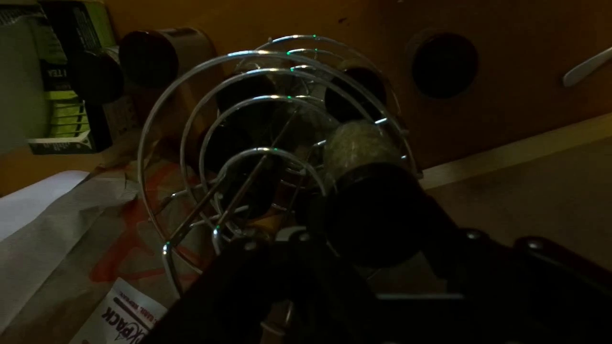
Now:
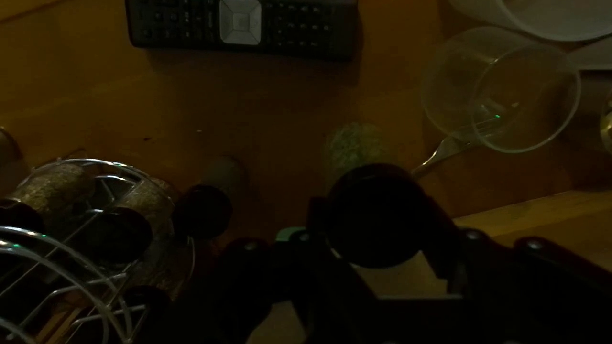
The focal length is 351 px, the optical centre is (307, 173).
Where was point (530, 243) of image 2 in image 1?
on the gripper
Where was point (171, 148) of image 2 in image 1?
[367, 28]
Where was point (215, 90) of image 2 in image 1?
out of view
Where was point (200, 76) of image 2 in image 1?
out of view
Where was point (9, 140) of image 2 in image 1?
[208, 41]
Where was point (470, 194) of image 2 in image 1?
out of view
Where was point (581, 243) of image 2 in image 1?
out of view
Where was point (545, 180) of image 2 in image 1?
out of view
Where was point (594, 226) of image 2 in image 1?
out of view
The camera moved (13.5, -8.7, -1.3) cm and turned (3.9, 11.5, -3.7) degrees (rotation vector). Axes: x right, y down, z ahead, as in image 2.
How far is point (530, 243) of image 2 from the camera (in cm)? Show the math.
Match in image 1: it moves with the camera, so can't triangulate
Depth by eye ≈ 11.8 cm
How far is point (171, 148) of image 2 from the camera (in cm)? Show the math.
Match in image 1: (367, 28)
Lens distortion: small
Without the rotation = (367, 28) rotated by (-3.9, -11.5, 3.7) degrees = (303, 59)
Disparity in x = 303 − 171 = 132 px
Pixels from centre = 303 − 307 = -4 px
Depth = (focal length × move right − pixels from centre × move ahead) ÷ disparity = (351 × 13.5 − (-4) × (-1.3)) ÷ 132 = (4738.5 − 5.2) ÷ 132 = 4733.3 ÷ 132 = 35.9 cm
